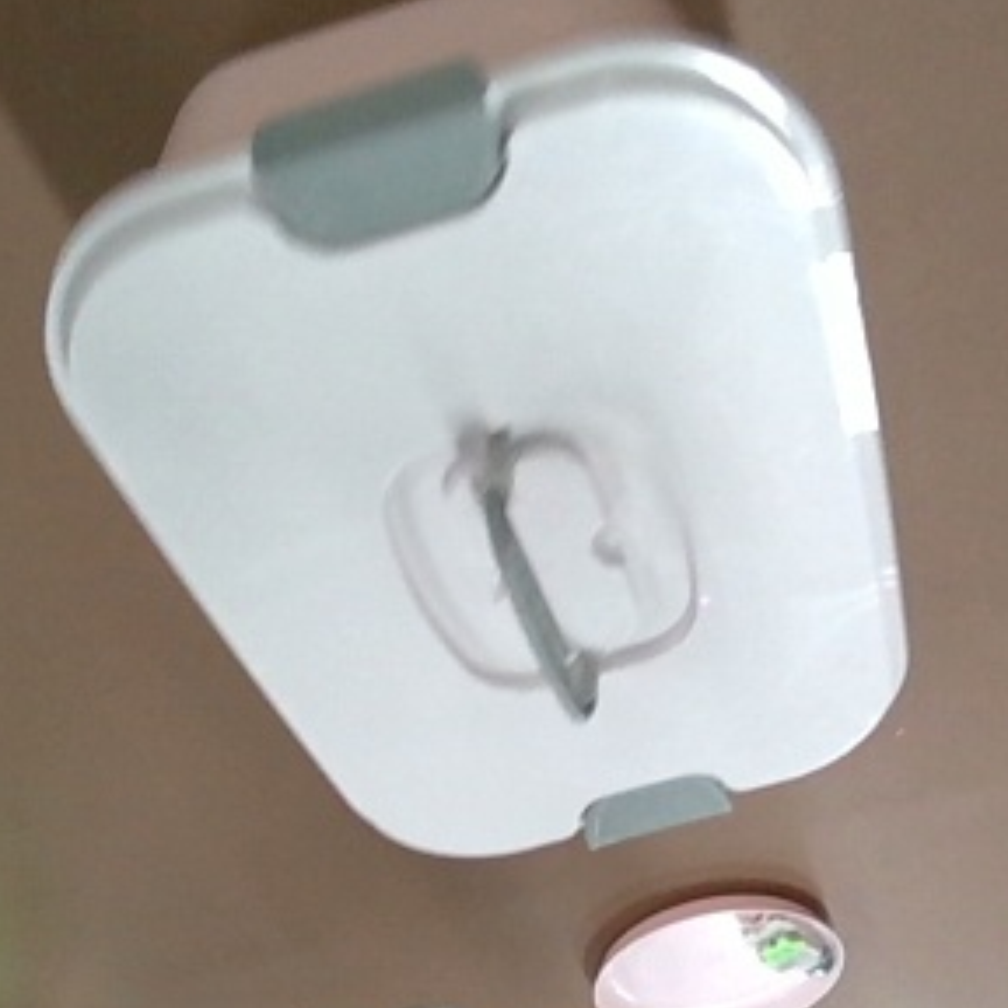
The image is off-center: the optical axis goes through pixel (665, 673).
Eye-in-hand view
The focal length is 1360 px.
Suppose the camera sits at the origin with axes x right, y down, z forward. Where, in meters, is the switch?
(-0.048, -0.033, 0.478)
